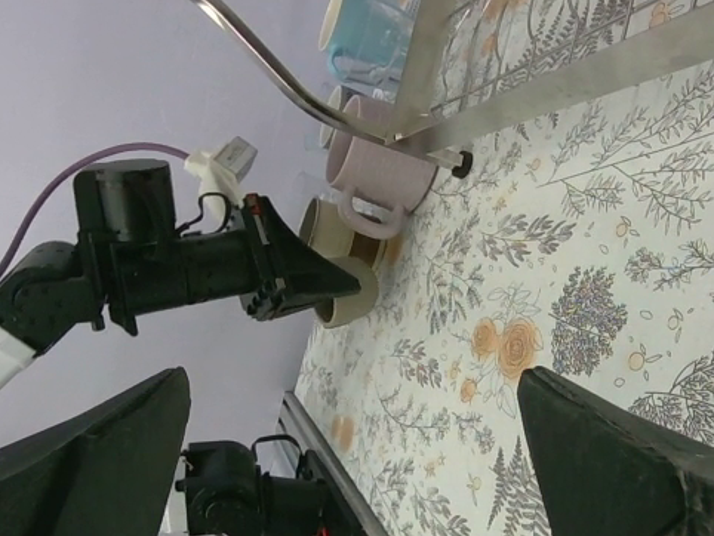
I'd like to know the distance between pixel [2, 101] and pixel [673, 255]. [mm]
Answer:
799
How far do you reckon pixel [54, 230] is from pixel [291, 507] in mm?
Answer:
496
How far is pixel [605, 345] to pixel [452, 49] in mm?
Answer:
397
